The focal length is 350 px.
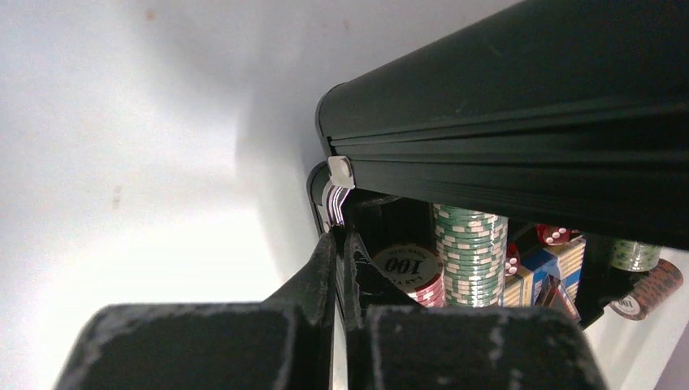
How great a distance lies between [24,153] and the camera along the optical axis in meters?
0.114

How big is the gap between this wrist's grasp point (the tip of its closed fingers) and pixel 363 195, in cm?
2.3

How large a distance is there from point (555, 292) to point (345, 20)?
0.752ft

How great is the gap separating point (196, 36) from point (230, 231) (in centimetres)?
8.0

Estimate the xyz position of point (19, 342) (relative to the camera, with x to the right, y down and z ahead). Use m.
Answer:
(-0.124, 0.056, 0.132)

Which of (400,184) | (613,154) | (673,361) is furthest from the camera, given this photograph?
(673,361)

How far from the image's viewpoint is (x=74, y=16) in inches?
4.27

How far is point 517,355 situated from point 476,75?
0.052 m

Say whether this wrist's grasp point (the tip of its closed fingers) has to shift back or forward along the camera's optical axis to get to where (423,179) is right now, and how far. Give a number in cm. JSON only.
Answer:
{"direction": "back", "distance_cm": 5.5}

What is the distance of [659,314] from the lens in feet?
1.649

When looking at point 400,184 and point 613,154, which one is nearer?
point 613,154

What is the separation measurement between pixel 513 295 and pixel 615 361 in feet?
1.338

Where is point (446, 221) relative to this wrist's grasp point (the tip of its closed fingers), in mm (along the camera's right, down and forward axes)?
(50, -5, 19)

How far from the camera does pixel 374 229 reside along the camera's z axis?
0.558 ft

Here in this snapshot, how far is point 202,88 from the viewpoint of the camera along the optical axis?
13.2 centimetres

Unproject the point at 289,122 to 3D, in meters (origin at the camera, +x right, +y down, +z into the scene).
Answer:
(-0.025, -0.032, 0.153)

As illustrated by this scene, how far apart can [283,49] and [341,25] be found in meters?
0.028

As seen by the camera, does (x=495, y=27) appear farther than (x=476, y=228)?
No

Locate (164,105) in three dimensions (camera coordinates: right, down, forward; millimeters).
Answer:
(-67, -33, 128)

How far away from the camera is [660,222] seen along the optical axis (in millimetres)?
49

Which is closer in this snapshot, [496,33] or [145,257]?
[496,33]

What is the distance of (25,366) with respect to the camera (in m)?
0.136

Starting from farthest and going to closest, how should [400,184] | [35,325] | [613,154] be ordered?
[35,325], [400,184], [613,154]

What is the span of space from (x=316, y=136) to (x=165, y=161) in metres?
0.063

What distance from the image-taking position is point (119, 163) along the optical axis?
0.418 ft

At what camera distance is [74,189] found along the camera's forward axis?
0.406 ft

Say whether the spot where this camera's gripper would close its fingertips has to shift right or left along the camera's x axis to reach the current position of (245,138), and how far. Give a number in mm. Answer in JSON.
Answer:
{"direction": "left", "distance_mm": 40}
